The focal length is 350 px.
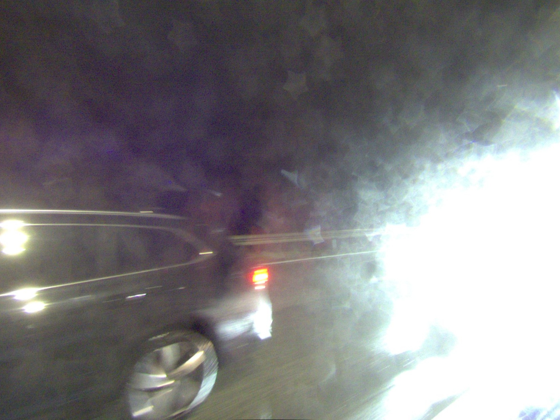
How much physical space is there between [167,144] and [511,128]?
5234 centimetres

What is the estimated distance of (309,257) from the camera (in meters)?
11.1

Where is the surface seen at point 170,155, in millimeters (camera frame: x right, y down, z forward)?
(-4338, -2084, 13665)

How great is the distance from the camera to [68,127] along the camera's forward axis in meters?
12.5

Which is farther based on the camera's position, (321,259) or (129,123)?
(129,123)

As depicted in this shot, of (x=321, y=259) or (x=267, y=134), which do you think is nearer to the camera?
(x=321, y=259)

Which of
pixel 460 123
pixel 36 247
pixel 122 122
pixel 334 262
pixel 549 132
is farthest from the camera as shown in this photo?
pixel 549 132

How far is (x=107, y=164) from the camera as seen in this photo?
12604mm

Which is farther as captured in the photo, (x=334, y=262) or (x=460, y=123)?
(x=460, y=123)

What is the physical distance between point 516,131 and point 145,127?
175 feet

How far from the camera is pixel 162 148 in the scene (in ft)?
42.0

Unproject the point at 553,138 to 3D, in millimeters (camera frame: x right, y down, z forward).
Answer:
(30306, -7572, 38981)

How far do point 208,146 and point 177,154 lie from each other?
6769 mm

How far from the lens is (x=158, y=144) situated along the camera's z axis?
493 inches

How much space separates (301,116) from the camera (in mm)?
2383

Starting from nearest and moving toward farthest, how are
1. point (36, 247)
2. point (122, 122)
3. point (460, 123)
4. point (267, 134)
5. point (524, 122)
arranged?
point (36, 247)
point (122, 122)
point (267, 134)
point (460, 123)
point (524, 122)

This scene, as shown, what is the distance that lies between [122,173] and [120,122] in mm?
1875

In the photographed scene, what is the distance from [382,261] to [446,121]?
23.4m

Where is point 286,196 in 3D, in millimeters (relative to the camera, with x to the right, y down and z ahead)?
(343, -735, 20213)

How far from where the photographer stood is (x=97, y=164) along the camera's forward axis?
12268 mm

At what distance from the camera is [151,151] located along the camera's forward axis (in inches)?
511

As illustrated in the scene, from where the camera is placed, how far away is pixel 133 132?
1263cm

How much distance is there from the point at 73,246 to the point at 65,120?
12.7m
